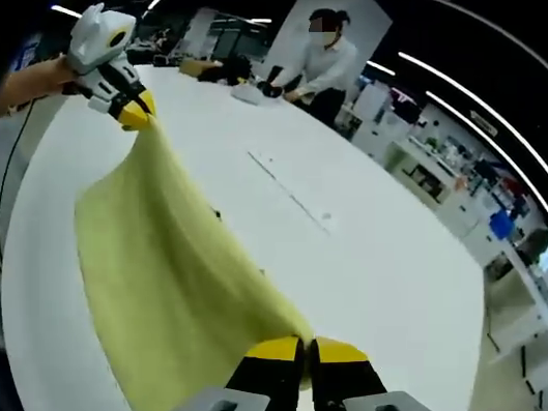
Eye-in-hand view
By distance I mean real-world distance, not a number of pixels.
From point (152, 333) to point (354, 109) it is 260.9 cm.
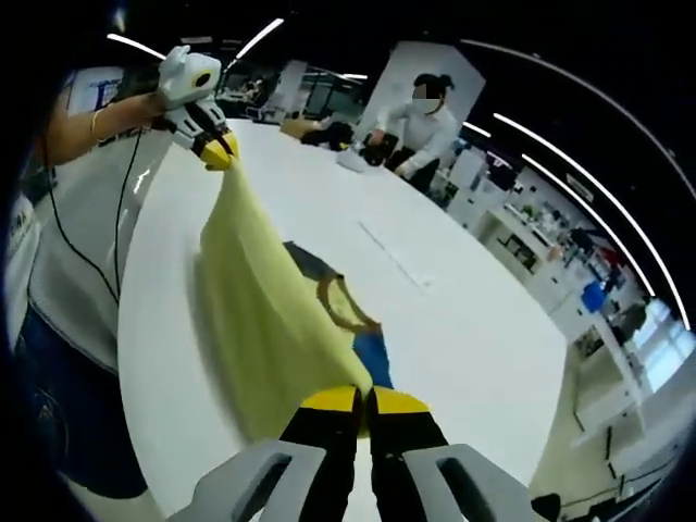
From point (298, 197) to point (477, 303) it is 57.3 cm.
